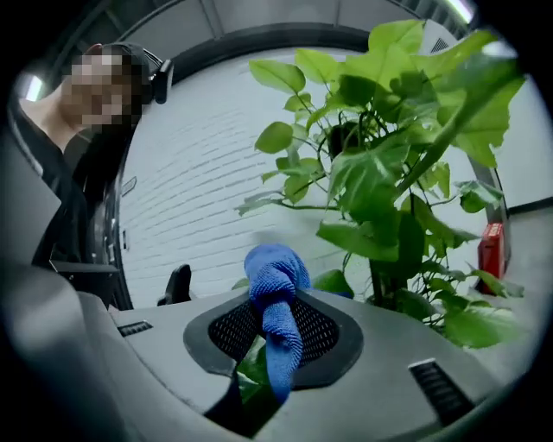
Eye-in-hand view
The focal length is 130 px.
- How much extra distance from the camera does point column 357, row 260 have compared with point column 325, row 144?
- 20.9cm
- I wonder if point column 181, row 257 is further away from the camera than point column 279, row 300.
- yes
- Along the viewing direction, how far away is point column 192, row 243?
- 65.2cm
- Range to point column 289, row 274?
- 9.5cm
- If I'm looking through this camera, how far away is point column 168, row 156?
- 75.0cm
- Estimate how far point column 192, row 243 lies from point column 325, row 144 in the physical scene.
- 76.9cm
